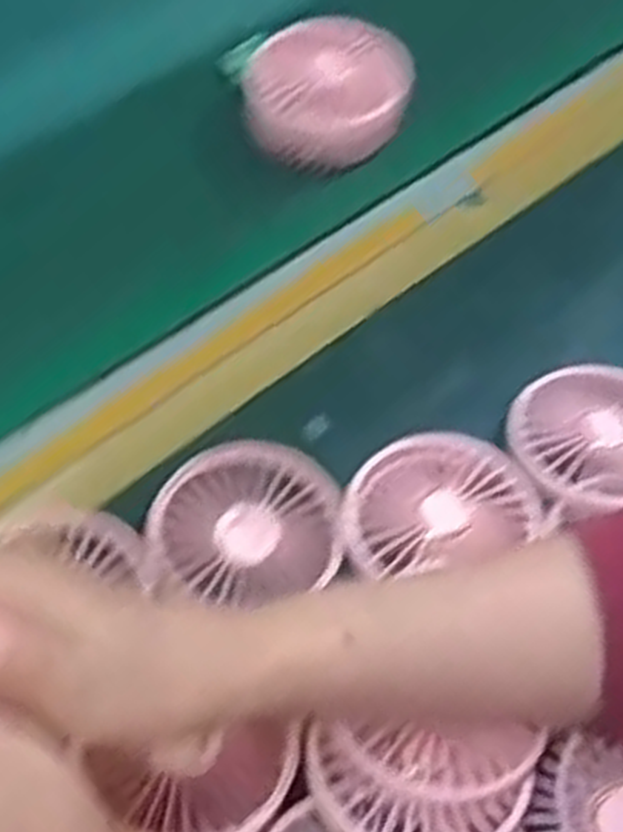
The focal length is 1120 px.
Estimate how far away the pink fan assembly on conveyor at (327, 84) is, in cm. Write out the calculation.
Edge pixels: (239, 84), (415, 84)
True size ~ 10.2 cm
Size in pixels = 415 - 239 = 176 px
Distance from the camera = focal length * true size / size in pixels = 1120 * 10.2 / 176 = 64.9 cm
